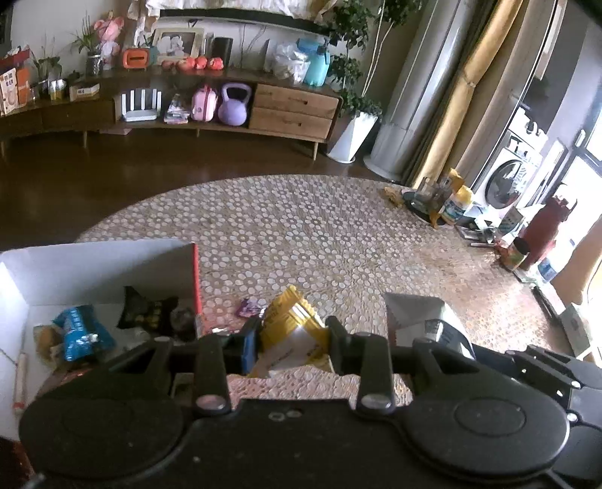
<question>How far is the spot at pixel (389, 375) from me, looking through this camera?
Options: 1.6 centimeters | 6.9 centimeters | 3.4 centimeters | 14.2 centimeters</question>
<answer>6.9 centimeters</answer>
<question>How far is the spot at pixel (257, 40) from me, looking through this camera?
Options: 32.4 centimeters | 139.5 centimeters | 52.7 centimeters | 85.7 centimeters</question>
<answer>139.5 centimeters</answer>
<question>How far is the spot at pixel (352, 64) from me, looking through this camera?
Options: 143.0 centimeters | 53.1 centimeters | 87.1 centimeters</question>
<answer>143.0 centimeters</answer>
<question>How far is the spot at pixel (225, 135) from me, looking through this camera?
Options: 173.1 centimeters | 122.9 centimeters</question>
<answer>173.1 centimeters</answer>
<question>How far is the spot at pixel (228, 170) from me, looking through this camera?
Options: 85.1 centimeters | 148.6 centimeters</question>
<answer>148.6 centimeters</answer>
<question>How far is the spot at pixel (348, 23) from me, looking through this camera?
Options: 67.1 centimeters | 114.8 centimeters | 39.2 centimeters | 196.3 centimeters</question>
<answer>114.8 centimeters</answer>
